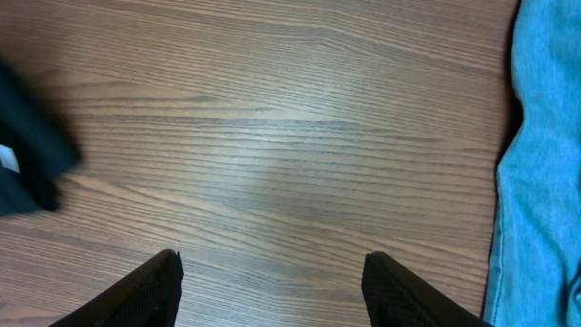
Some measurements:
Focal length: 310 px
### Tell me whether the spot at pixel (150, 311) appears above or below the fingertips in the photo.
below

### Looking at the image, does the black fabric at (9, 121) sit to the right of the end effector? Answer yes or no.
no

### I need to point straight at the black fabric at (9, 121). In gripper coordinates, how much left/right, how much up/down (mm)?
left by 264 mm; down by 28 mm

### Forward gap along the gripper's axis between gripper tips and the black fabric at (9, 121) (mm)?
220 mm

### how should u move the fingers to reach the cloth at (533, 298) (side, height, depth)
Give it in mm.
right by 281 mm; down by 209 mm; forward by 168 mm

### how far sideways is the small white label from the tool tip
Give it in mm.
left by 271 mm

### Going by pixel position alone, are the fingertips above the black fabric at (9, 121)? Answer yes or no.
no

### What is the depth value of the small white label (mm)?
311 mm

